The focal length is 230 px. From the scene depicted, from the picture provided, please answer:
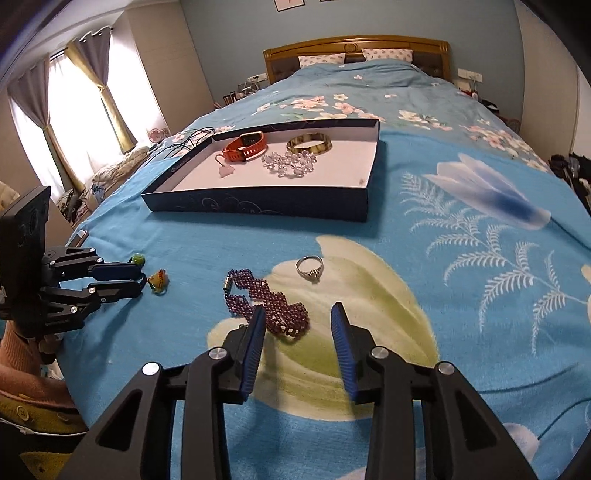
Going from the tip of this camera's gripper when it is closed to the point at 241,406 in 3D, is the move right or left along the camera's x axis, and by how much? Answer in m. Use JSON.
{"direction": "left", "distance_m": 0.031}

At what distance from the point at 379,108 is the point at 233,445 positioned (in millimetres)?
920

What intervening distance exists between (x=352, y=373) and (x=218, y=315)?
0.105 m

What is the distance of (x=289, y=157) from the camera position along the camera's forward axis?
26.8cm

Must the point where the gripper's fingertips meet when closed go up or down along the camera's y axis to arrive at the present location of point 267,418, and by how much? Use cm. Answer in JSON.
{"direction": "down", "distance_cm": 4.8}

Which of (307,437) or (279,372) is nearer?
(307,437)

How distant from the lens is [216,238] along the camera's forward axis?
0.199m

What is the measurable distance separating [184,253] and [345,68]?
76.31 inches

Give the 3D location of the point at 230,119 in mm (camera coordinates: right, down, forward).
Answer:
(-333, -689, 963)

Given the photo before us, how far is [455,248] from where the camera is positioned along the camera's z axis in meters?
0.137

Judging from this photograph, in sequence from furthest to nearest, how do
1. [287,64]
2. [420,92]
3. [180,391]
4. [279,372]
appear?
[287,64]
[420,92]
[279,372]
[180,391]

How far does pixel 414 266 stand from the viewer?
0.446 ft

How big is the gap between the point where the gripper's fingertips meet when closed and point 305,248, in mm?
57

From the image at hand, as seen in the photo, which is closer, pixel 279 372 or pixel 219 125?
pixel 279 372

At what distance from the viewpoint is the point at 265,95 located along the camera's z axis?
114.7cm

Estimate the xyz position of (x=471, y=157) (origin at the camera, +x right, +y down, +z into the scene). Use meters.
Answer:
(0.226, -0.127, 0.208)

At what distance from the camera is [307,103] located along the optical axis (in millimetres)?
641

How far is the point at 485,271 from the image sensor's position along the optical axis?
11.7 centimetres

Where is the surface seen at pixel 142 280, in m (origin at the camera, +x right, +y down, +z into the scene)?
(-0.148, 0.024, 0.182)

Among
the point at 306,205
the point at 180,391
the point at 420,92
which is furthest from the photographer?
the point at 420,92

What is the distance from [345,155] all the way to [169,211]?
235mm

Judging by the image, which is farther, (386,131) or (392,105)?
(392,105)

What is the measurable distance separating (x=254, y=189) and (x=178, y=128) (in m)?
2.670

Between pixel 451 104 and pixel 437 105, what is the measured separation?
11.0cm

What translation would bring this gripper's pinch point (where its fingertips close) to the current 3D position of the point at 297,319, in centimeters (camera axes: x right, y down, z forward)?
(0.0, 0.1, 0.1)

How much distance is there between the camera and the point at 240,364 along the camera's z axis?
0.241 ft

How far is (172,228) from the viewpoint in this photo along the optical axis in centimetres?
23.3
